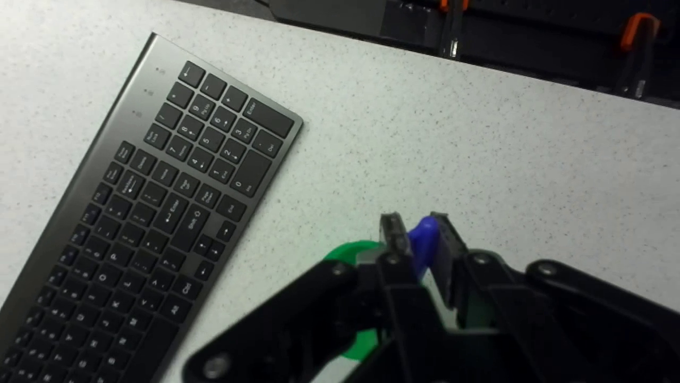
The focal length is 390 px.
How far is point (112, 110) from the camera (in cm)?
31.0
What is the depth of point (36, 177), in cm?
33.1
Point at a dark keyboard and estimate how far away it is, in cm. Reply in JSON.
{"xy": [159, 224], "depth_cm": 31.8}
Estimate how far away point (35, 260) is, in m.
0.315
